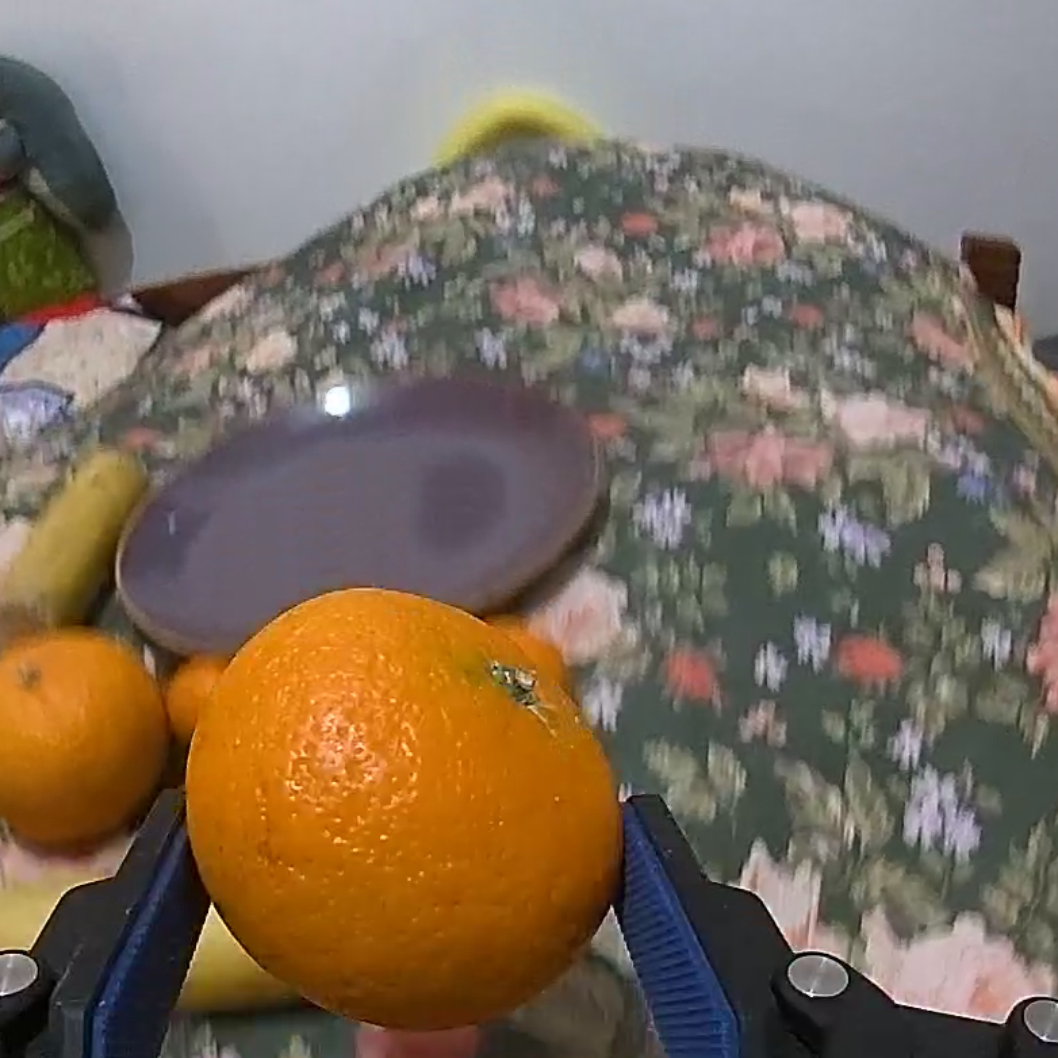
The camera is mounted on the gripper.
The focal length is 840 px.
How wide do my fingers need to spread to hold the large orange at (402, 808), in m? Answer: Looks like 0.057 meters.
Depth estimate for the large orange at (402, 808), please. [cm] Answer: The camera is 9.1 centimeters from the large orange at (402, 808).
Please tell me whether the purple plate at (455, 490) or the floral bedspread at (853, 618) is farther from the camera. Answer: The purple plate.
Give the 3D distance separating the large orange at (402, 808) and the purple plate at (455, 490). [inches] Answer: Somewhere around 10.0 inches.
